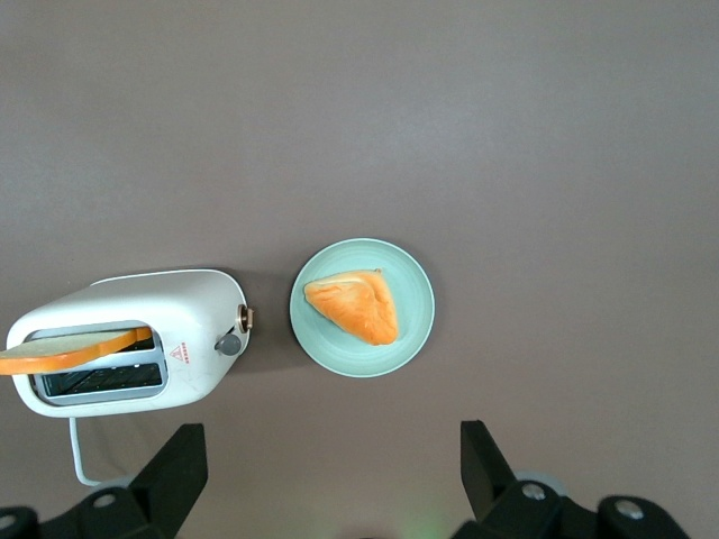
- the button at pixel (230, 345) sideways correction: left: 14 cm
- the button at pixel (230, 345) forward separation from the gripper tips along the tool axis: 31 cm
